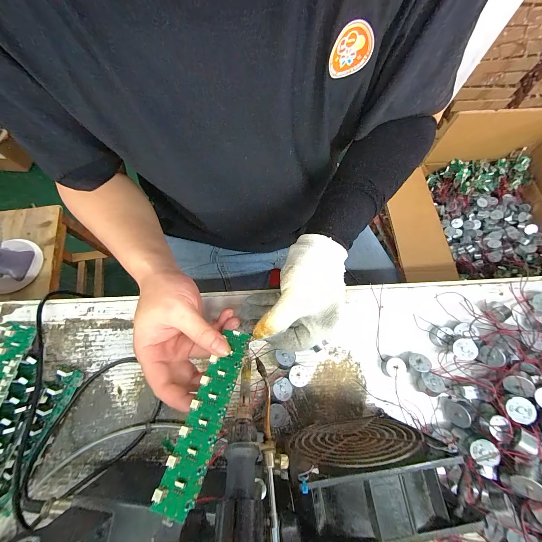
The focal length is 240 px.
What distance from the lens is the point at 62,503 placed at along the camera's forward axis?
0.209 m

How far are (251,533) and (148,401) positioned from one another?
20.0cm

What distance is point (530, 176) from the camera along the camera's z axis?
573mm

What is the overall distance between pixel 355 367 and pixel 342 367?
1.6 centimetres

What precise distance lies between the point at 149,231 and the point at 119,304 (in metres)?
0.101

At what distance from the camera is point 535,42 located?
0.872m

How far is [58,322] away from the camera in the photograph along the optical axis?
0.991ft

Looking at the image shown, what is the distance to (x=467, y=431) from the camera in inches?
10.18

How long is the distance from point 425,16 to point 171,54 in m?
0.202

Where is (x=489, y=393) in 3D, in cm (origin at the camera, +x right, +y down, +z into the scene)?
(24.2, 13.5, 26.9)

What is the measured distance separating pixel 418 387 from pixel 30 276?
2.840 ft

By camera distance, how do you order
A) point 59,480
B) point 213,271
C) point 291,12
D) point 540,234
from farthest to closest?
point 540,234
point 213,271
point 59,480
point 291,12

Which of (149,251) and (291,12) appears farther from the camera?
(149,251)

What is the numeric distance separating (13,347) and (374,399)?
41.8 cm

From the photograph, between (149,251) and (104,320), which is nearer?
(149,251)

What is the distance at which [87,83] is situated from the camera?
20.3 cm

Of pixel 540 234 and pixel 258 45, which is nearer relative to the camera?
pixel 258 45

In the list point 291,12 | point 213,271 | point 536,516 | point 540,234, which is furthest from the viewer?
point 540,234

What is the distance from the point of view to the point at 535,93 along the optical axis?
1.044m

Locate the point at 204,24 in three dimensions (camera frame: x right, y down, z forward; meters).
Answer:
(-0.048, -0.178, 0.175)

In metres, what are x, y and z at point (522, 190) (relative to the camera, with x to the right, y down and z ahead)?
(0.602, -0.192, 0.581)

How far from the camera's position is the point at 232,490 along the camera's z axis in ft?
0.475

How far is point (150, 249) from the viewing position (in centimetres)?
27.2
